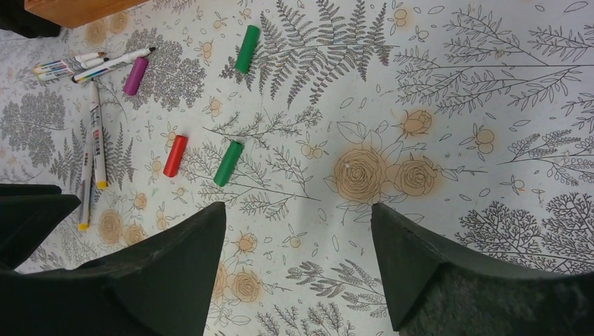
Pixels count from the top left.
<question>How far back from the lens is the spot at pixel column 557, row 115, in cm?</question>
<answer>18.7 centimetres</answer>
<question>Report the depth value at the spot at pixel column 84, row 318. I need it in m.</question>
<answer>0.057 metres</answer>
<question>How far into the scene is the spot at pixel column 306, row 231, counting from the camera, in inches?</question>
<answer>9.9 inches</answer>
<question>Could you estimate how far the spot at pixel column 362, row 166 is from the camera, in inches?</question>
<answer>9.2 inches</answer>
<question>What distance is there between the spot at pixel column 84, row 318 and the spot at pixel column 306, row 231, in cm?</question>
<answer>20.0 centimetres</answer>
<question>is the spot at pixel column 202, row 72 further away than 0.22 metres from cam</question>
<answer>yep</answer>
